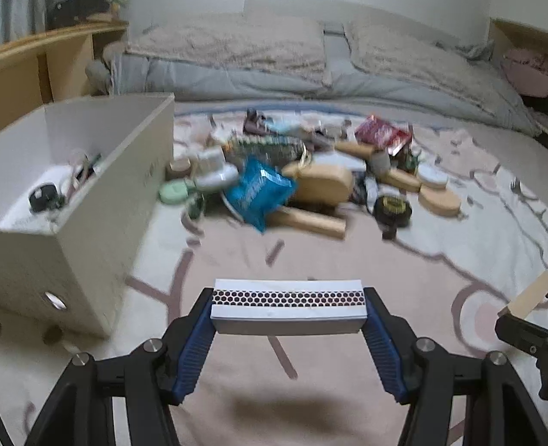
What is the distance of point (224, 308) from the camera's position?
101mm

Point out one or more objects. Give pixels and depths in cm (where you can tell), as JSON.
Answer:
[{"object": "blue packet", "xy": [259, 193], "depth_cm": 27.3}, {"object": "white open box", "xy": [74, 206], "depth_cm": 12.3}, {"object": "block", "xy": [528, 295]}, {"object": "black dotted strip", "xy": [288, 298], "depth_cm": 10.5}]

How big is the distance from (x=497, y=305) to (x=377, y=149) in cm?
26.5

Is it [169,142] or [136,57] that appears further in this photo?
[136,57]

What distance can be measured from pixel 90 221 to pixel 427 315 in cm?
27.2

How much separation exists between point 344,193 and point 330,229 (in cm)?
4.1

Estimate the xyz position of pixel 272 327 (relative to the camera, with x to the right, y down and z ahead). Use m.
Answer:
(-0.001, 0.043, 0.103)

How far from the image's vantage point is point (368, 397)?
14.2cm

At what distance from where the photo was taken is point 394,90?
0.778 meters

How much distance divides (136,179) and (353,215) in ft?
0.794

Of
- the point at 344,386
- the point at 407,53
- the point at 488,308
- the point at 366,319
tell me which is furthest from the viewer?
the point at 407,53

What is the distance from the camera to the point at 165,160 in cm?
34.3

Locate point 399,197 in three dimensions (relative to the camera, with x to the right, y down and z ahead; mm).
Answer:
(159, -33, 308)

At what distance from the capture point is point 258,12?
904 mm

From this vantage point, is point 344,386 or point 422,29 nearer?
point 344,386

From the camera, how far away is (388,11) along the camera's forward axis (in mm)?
889

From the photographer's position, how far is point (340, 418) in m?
0.132

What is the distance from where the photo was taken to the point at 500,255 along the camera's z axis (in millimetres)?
245
